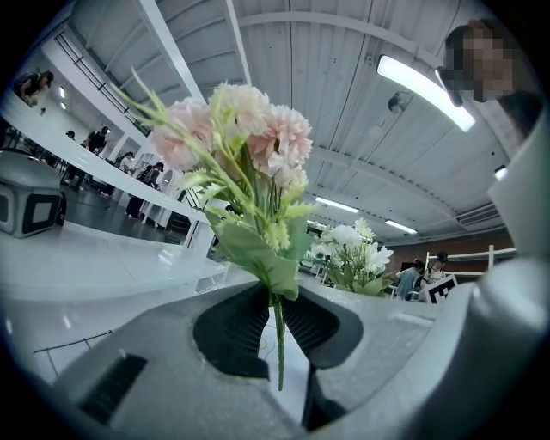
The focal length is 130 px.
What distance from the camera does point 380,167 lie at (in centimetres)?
200.1

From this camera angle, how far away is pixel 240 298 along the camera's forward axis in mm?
72

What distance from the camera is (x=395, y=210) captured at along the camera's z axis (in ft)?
9.65

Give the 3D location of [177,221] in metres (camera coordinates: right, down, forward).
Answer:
(-2.913, 0.128, 3.347)

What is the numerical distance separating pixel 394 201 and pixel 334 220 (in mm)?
1974

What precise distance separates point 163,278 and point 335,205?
3.90 meters

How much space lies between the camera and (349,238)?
0.23 meters

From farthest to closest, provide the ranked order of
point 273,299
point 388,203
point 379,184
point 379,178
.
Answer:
point 388,203
point 379,184
point 379,178
point 273,299

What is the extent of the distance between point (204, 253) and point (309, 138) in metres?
2.55

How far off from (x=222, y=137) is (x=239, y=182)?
33 mm

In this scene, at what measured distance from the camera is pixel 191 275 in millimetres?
744

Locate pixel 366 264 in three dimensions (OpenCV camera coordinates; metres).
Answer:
(0.184, 0.095, 0.220)

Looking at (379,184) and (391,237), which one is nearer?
(379,184)

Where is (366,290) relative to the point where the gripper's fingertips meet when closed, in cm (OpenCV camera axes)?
(15.5, 7.9, 7.5)

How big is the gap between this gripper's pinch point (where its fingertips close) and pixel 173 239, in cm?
207.5

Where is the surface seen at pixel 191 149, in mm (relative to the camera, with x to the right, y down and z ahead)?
(-55, -44, 71)

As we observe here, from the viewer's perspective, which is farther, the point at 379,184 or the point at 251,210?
the point at 379,184

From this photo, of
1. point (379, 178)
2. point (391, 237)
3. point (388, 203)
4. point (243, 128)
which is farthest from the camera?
point (391, 237)

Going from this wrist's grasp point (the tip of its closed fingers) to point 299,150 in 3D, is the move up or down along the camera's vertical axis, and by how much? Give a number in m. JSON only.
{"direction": "up", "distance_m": 0.104}

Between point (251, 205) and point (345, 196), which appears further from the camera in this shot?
point (345, 196)

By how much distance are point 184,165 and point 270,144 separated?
0.06m

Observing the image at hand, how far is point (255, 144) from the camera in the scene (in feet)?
0.28

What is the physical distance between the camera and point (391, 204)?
9.287 feet

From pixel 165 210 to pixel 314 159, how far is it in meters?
3.99

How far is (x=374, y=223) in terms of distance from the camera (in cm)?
360.9

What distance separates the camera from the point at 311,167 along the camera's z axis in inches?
111.24

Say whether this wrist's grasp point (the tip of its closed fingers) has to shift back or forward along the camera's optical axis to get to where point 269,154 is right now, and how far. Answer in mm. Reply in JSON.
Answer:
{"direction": "back", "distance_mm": 25}
